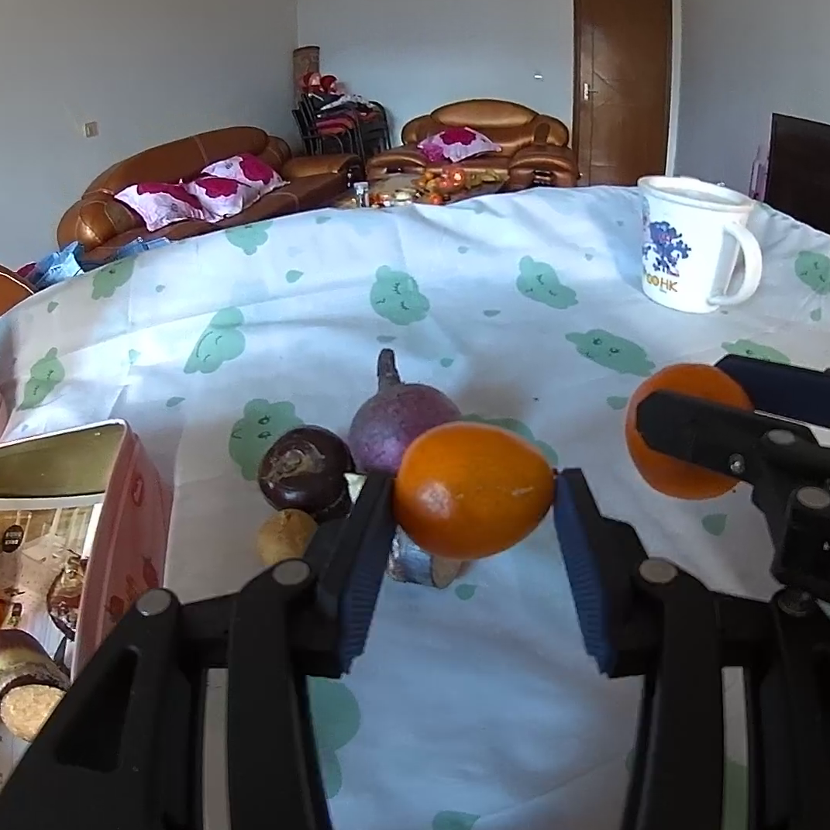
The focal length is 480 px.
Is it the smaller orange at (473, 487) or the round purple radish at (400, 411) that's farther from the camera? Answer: the round purple radish
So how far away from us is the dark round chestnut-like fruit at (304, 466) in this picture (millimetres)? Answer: 187 millimetres
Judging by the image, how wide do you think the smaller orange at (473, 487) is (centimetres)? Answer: 4 centimetres
